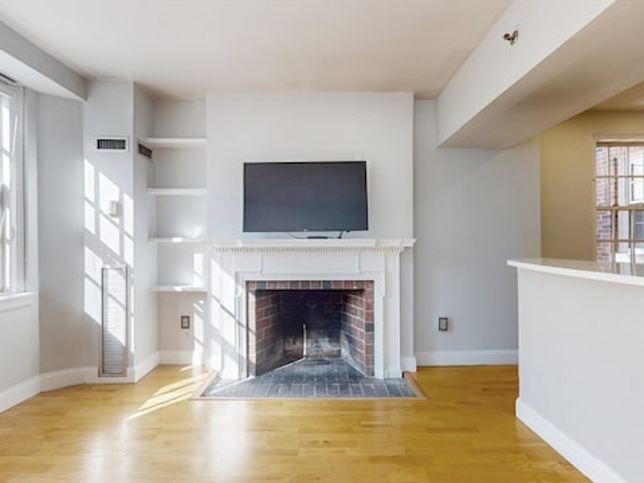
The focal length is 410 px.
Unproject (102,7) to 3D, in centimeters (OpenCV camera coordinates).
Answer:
(-124, -132, 231)

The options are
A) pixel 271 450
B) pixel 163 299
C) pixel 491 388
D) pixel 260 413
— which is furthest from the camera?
pixel 163 299

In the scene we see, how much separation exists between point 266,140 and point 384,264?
1500 millimetres

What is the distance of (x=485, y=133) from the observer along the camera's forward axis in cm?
334

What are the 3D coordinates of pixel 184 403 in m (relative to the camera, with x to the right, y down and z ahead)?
(-0.98, 1.15, 2.91)

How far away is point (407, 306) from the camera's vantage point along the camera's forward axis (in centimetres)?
371

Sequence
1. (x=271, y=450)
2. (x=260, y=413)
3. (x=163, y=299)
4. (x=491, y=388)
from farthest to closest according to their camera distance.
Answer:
1. (x=163, y=299)
2. (x=491, y=388)
3. (x=260, y=413)
4. (x=271, y=450)

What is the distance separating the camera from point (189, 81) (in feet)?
11.1

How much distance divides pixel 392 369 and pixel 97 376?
244 cm

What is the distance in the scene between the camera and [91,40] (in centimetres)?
270

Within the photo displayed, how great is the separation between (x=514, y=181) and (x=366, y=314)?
189cm

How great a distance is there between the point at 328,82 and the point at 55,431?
10.3 ft

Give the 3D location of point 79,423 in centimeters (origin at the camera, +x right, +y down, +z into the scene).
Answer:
(-155, 116, 261)

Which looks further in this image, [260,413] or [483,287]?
[483,287]

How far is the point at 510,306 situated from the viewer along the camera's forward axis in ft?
12.7

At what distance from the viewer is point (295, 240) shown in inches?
134

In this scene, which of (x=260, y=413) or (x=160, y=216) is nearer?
(x=260, y=413)

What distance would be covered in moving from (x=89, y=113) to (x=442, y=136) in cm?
298

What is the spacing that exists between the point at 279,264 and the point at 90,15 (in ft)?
6.98

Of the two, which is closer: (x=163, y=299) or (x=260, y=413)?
(x=260, y=413)

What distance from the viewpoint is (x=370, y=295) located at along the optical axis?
356 cm

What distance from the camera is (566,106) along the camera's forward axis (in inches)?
108

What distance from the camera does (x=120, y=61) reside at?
9.85ft
